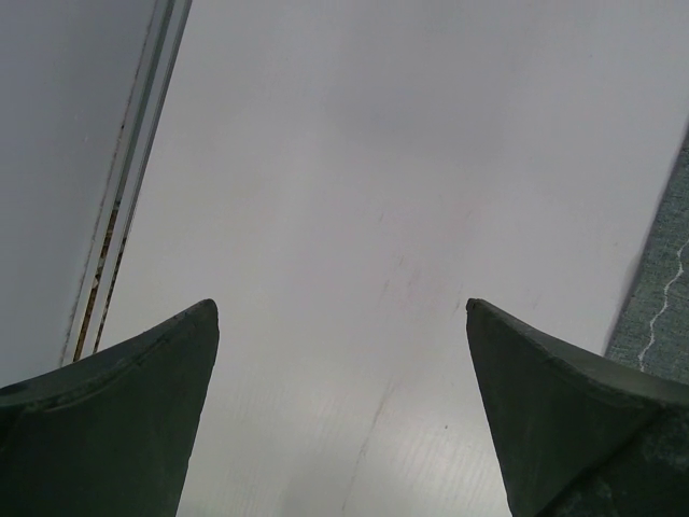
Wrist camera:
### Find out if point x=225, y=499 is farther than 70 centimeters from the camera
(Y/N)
N

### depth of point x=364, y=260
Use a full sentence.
The picture puts point x=364, y=260 at a depth of 29.0 centimeters.

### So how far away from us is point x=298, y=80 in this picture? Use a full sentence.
The depth at point x=298, y=80 is 29.3 centimeters.

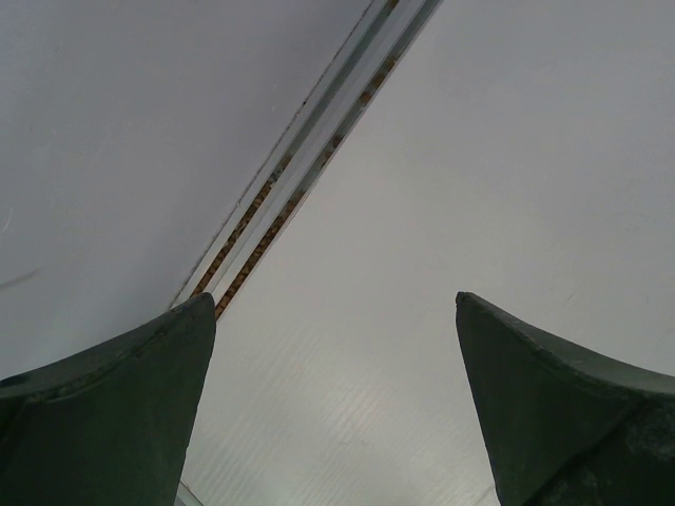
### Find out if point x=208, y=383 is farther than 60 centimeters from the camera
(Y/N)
N

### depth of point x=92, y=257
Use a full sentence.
The picture puts point x=92, y=257 at a depth of 27.2 centimeters.

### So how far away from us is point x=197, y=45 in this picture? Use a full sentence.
The depth at point x=197, y=45 is 22.8 centimeters.

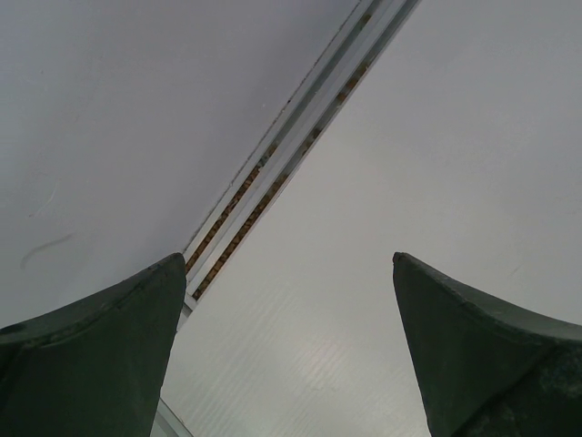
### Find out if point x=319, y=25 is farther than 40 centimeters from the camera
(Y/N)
N

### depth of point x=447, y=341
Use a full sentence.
The picture puts point x=447, y=341 at a depth of 9.8 centimeters.

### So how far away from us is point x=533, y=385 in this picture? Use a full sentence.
The depth at point x=533, y=385 is 6.3 centimeters.

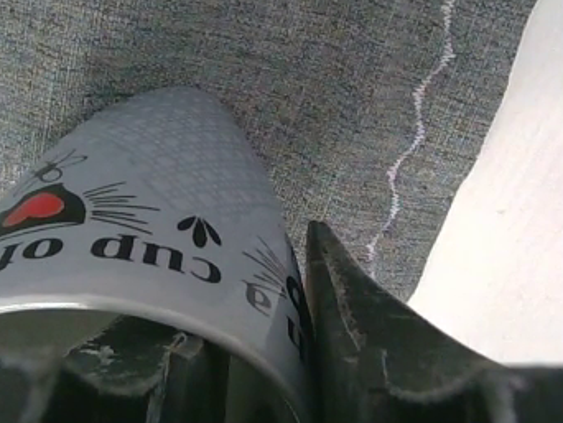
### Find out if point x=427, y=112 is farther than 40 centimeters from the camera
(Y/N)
N

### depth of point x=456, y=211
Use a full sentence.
The picture puts point x=456, y=211 at a depth of 18.4 centimeters.

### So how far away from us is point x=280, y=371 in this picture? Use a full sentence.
The depth at point x=280, y=371 is 9.0 centimeters.

